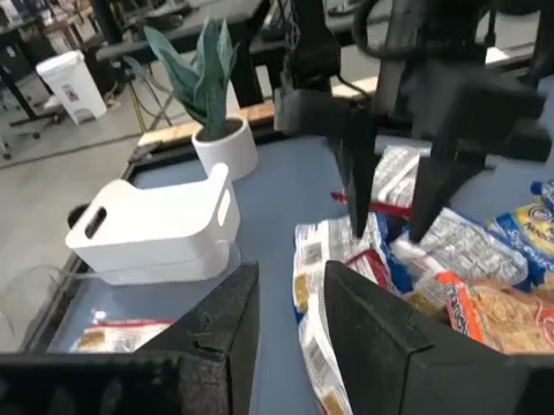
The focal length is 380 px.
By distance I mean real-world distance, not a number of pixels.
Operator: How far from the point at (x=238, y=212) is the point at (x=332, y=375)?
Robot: around 0.283 m
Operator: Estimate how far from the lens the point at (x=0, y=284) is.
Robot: around 1.970 m
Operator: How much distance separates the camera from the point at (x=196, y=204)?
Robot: around 0.512 m
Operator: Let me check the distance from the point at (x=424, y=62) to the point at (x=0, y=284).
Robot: around 2.427 m
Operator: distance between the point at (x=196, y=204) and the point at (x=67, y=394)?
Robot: around 0.487 m
